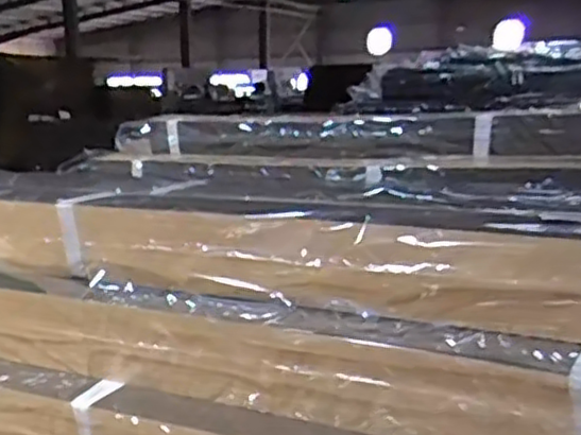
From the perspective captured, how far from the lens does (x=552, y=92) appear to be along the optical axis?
213.0 centimetres

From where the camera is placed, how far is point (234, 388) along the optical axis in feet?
1.81

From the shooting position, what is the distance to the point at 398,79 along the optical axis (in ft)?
7.57

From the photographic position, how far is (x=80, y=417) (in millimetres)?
544

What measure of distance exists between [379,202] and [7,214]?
0.34m

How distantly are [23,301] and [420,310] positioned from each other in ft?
1.08

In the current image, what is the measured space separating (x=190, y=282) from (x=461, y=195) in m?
0.57

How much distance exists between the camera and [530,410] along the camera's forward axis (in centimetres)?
45.2

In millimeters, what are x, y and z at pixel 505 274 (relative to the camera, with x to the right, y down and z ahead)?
(140, 39, 506)

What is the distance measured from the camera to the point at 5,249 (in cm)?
68.1

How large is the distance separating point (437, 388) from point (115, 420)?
0.23 m

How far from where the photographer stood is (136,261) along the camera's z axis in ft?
2.09

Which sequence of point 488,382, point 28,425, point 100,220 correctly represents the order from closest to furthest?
point 488,382, point 28,425, point 100,220

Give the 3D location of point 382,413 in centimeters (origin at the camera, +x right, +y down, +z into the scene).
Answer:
(6.2, 13.3, 50.0)

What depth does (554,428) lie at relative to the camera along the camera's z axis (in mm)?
449

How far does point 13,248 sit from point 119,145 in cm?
72.0

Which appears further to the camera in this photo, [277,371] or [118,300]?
[118,300]

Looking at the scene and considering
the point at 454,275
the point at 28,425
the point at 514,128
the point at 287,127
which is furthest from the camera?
the point at 287,127

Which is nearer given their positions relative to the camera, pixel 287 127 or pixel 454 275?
pixel 454 275

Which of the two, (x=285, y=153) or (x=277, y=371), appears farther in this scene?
(x=285, y=153)

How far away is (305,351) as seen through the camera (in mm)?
519

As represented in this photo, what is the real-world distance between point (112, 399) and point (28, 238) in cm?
18.0

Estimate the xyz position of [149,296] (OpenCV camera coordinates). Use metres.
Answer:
(-0.117, 0.065, 0.601)
